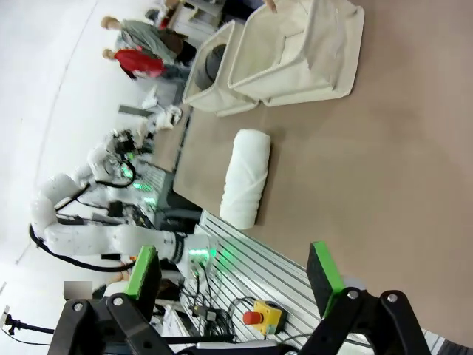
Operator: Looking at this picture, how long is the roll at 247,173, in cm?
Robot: Around 21.1 cm
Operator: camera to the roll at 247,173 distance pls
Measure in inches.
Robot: Around 22.2 in
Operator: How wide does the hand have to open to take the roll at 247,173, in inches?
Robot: Around 3.5 in
